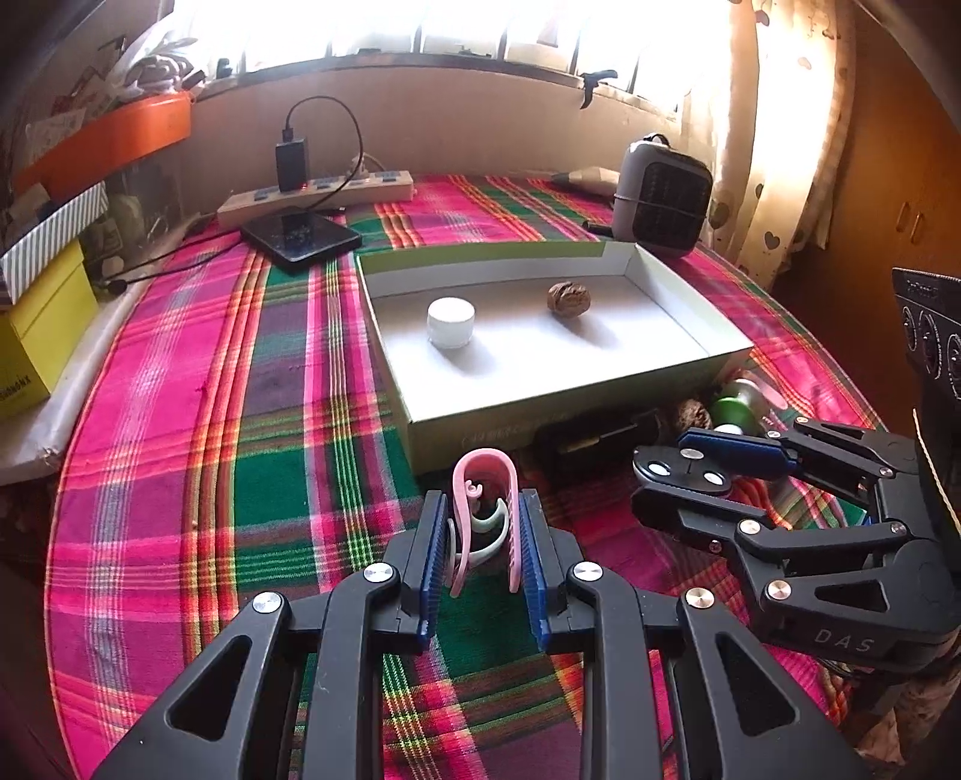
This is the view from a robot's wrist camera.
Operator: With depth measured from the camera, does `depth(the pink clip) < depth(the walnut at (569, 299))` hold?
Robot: yes
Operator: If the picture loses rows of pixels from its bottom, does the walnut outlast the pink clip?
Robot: yes
